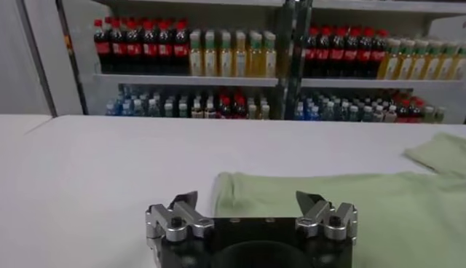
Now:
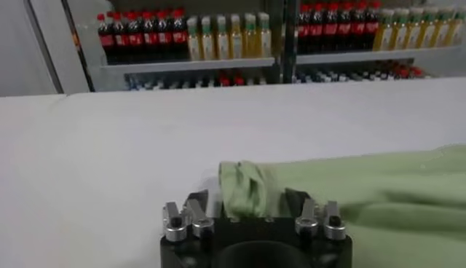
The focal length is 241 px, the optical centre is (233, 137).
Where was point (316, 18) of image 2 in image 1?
[323, 42]
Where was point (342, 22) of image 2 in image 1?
[349, 49]
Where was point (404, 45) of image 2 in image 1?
[408, 75]
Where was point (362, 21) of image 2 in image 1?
[369, 49]
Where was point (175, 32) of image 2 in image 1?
[176, 45]
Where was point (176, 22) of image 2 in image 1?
[178, 35]
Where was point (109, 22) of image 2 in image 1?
[107, 28]
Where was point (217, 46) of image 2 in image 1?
[219, 62]
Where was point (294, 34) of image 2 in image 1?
[301, 56]
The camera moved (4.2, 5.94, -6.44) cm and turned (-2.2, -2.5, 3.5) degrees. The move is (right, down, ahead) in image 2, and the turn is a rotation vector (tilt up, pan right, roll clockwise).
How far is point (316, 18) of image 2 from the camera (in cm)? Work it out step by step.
Same point in image 1: (323, 42)
Lens distortion: small
With the camera's turn undone = (323, 42) rotated by (2.2, 2.5, -3.5) degrees = (330, 24)
Disparity in x = 330 - 316 = 14 px
Pixels from centre = 330 - 233 = 97 px
Depth = (focal length * move right - pixels from centre * move ahead) / disparity = (241 * 4.2 - 97 * (-6.44)) / 14 = (1012.2 - (-624.68)) / 14 = 1636.88 / 14 = 116.9 cm
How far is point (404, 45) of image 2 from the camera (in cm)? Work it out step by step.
Same point in image 1: (408, 75)
Lens distortion: small
With the camera's turn undone = (408, 75) rotated by (2.2, 2.5, -3.5) degrees = (422, 51)
Disparity in x = 422 - 404 = 18 px
Pixels from centre = 422 - 233 = 189 px
Depth = (focal length * move right - pixels from centre * move ahead) / disparity = (241 * 4.2 - 189 * (-6.44)) / 18 = (1012.2 - (-1217.16)) / 18 = 2229.36 / 18 = 123.9 cm
